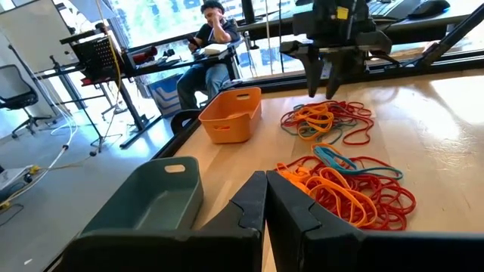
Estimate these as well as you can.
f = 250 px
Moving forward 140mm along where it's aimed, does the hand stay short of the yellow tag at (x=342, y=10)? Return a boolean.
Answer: true
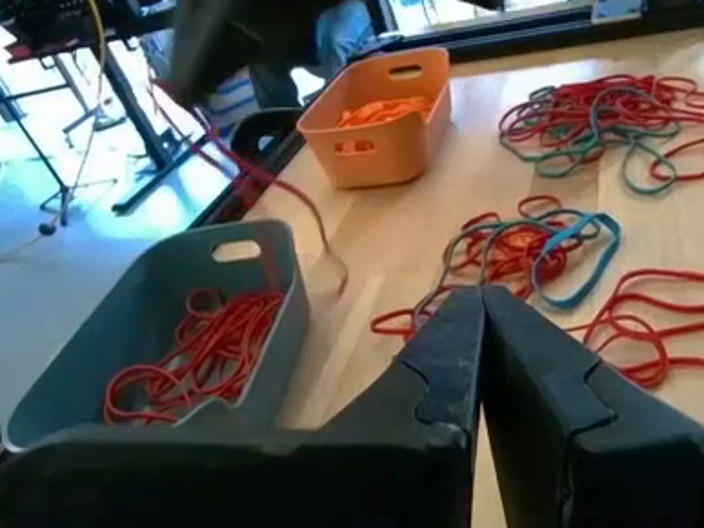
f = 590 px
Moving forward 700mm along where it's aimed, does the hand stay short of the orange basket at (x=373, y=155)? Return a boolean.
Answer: false
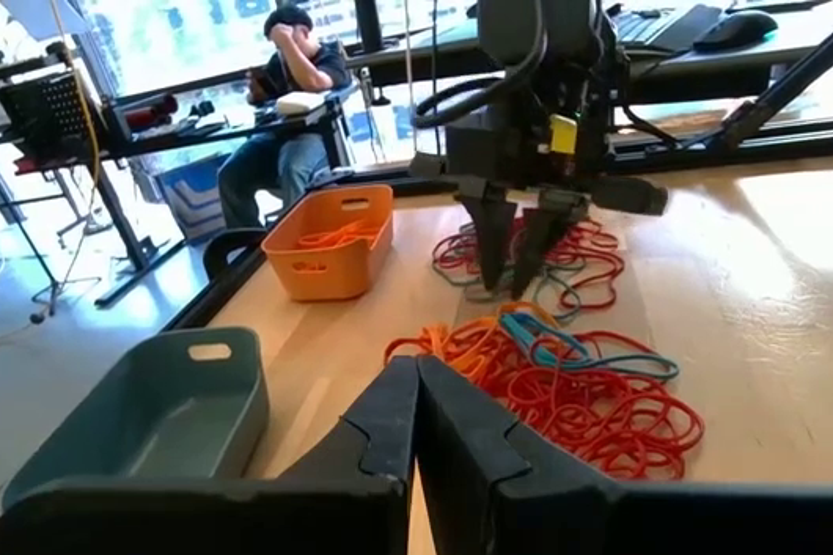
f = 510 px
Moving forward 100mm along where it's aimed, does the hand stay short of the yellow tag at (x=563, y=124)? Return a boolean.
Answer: true
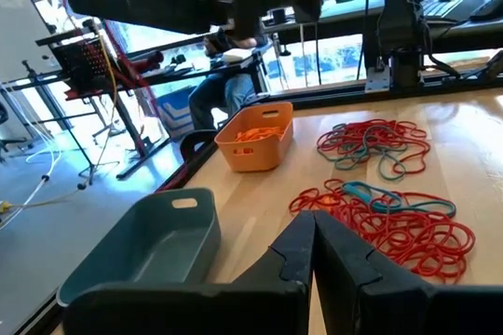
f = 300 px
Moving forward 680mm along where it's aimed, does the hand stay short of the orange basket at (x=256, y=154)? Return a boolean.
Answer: false
